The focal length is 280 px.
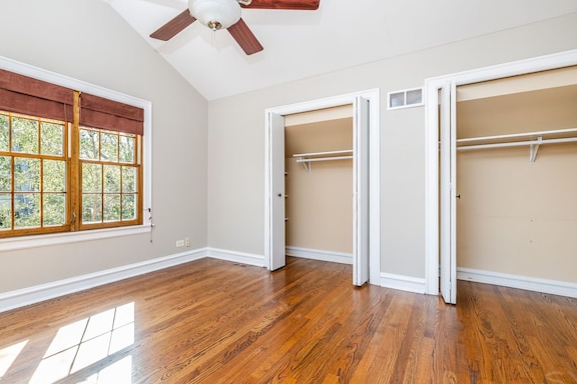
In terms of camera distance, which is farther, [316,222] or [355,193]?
[316,222]

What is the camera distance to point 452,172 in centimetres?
267

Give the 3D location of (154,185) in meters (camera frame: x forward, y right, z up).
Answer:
(3.77, -1.84, 0.09)

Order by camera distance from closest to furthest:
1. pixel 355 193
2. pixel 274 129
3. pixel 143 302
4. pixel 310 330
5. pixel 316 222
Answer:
pixel 310 330
pixel 143 302
pixel 355 193
pixel 274 129
pixel 316 222

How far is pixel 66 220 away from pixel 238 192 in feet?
6.98

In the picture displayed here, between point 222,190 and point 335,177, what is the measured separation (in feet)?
5.86

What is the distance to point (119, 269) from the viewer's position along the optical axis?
333 centimetres

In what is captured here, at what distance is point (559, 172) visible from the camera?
2.97 metres

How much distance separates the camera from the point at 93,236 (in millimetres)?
3101

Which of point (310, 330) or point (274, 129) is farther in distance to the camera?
point (274, 129)

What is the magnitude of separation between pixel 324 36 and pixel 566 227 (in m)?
3.26

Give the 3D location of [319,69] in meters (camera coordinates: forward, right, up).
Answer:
(3.54, 0.38, 1.55)

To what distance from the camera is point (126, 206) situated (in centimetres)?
353

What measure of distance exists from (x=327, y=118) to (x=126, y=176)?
2724 millimetres

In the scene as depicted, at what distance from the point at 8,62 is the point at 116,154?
124 centimetres

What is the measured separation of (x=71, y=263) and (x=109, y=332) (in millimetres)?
1313

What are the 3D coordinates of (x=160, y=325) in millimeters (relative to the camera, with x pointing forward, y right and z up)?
(2190, -1028, -1076)

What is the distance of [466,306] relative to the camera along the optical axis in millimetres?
2610

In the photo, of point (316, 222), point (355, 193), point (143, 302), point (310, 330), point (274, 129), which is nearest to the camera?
point (310, 330)

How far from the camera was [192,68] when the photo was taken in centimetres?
398

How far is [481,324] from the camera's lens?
225 cm

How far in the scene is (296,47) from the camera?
3323 mm

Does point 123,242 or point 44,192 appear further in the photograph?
point 123,242
